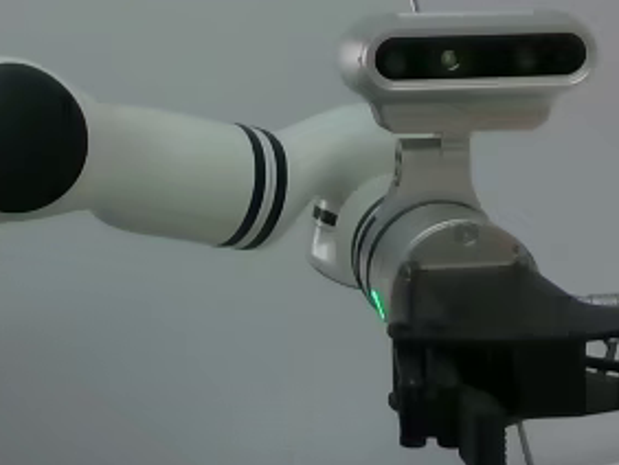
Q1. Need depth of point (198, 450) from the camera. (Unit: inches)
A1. 36.7 in.

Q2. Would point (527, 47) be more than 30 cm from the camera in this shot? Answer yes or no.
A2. Yes.

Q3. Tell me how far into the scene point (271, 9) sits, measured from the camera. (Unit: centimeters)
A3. Roughly 88.9 cm from the viewpoint.

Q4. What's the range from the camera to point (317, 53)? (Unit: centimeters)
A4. The camera is 89.8 cm from point (317, 53).

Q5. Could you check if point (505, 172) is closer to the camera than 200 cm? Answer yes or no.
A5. Yes.

